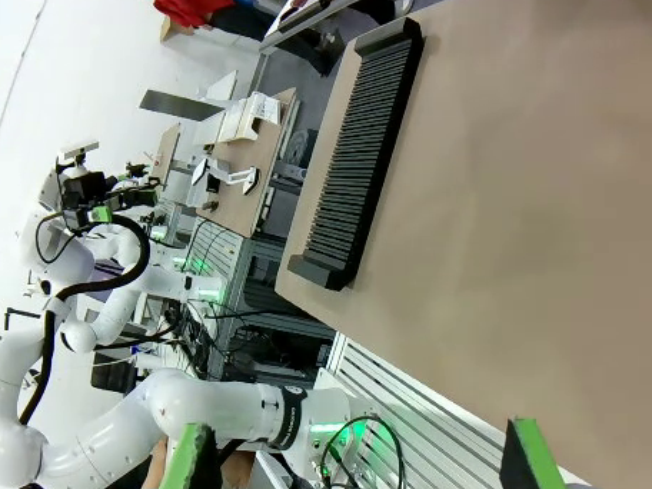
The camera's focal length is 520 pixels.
* **depth to the spot at column 57, row 453:** 75.9 centimeters.
* **greater camera distance (the spot at column 526, row 312, the spot at column 17, row 86):** The spot at column 17, row 86.
* **the spot at column 575, row 23 camera depth:** 53.1 centimeters.
